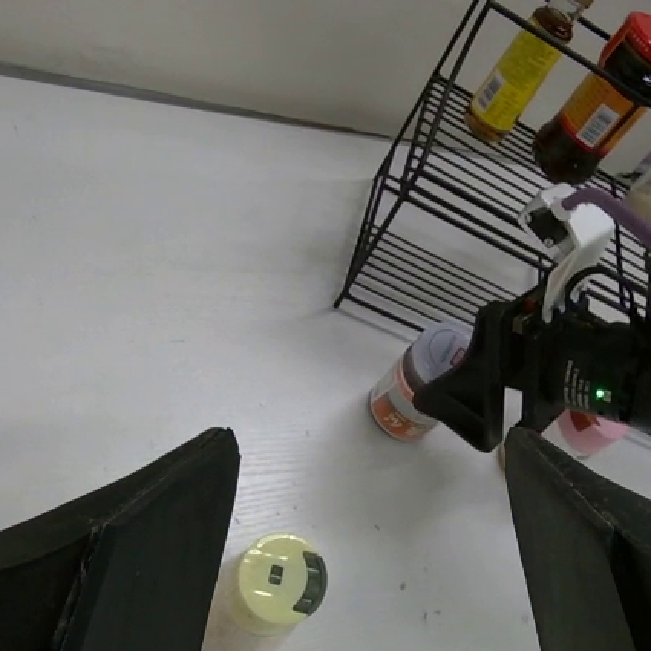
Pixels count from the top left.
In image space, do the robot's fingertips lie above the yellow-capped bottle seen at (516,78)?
No.
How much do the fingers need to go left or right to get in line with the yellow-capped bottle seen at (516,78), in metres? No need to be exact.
About 0.11 m to the right.
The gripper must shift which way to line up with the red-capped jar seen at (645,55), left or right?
Pretty sure it's right.
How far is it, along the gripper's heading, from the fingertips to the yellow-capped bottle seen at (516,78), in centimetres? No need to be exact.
Around 41 cm forward.
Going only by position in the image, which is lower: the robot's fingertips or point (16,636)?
Point (16,636) is lower in the image.
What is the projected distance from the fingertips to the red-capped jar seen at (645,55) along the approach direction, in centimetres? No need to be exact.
Approx. 39 cm.
